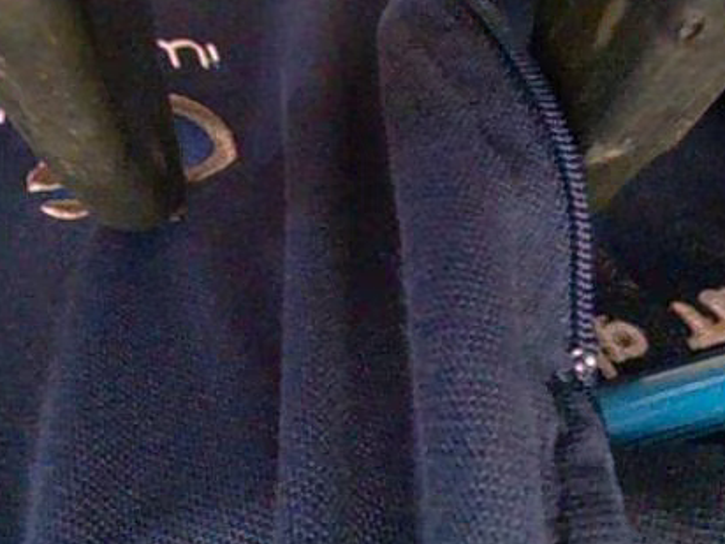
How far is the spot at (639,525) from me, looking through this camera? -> approx. 76 millimeters
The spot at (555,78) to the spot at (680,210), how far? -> approx. 45 millimeters
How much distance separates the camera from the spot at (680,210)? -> approx. 104 millimeters
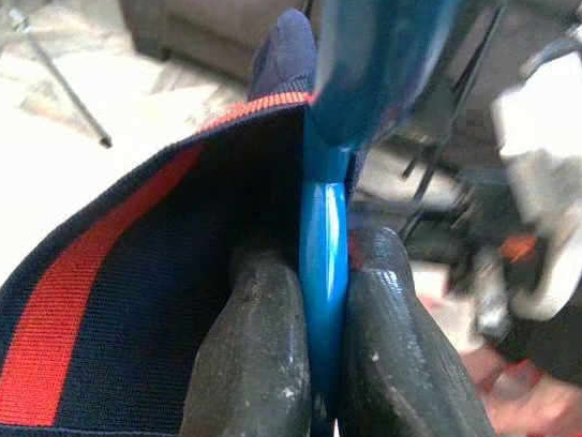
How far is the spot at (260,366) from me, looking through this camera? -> approx. 55 millimeters
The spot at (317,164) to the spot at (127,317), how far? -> approx. 55 millimeters
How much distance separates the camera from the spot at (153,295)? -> approx. 97 millimeters
